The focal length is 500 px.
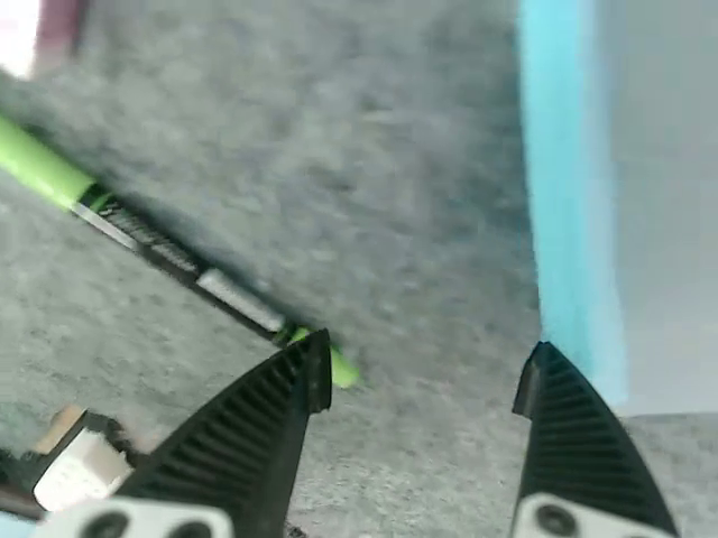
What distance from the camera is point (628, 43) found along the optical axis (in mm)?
103

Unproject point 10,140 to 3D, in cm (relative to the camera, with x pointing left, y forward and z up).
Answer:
(9.5, 13.3, 3.4)

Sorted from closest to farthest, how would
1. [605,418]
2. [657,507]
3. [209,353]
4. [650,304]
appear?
[657,507]
[605,418]
[650,304]
[209,353]

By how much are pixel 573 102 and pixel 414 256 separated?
0.055 meters

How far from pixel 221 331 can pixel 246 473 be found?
9.3 centimetres

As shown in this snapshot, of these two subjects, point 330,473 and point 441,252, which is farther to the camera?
point 330,473

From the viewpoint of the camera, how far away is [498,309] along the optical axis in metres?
0.147

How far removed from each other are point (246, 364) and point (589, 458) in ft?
0.406

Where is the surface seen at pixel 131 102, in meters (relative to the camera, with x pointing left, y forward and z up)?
(0.061, 0.130, 0.043)

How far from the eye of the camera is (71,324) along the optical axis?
0.185 m

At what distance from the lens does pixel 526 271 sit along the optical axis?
0.138 metres

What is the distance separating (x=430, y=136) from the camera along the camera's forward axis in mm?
121

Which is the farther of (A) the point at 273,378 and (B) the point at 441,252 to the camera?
(B) the point at 441,252

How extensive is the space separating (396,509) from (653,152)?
0.570 ft

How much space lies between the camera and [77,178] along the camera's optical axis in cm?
13.8

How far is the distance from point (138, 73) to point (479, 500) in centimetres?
19.0

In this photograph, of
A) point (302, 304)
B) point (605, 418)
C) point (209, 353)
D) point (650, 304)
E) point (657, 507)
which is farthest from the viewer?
point (209, 353)

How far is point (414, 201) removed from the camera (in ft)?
0.432

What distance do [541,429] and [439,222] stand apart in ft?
0.194

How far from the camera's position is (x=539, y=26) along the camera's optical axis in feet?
0.338

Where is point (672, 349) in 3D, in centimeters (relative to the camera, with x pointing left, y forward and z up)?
(-8.6, 14.4, -2.3)

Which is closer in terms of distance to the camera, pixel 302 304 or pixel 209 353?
pixel 302 304

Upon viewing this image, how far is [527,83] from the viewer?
0.360ft
